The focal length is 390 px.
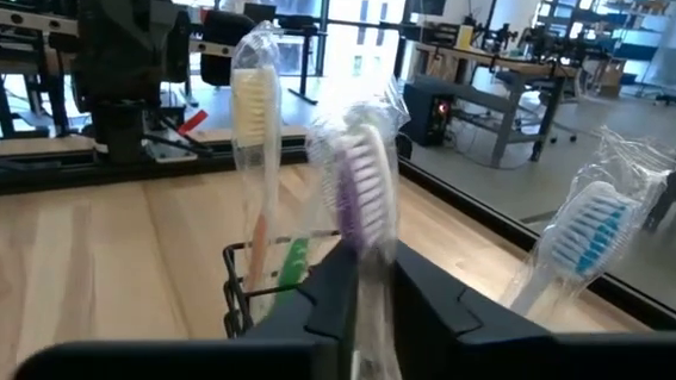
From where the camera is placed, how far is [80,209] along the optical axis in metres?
0.40

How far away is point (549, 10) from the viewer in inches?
149.42

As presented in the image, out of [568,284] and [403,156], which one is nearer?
[568,284]

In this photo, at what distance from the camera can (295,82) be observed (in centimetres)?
438.7

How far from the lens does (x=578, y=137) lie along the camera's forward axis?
3.92 m

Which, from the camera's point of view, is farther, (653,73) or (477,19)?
(653,73)

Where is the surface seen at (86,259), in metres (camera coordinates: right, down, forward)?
(-0.216, 0.060, 0.332)

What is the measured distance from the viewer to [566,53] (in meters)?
3.20

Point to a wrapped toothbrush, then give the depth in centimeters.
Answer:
[363, 209], 9.9 centimeters

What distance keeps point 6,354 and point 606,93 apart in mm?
5326

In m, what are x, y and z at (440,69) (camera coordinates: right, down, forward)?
(0.962, -1.128, 3.640)

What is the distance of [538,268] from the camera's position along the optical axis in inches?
4.64

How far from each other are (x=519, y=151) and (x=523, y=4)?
150.3cm

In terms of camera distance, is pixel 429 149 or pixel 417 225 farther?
pixel 429 149

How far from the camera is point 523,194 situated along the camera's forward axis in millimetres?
2665

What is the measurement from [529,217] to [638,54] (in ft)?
10.67

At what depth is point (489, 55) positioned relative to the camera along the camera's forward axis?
3065 millimetres

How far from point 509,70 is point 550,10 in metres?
1.44
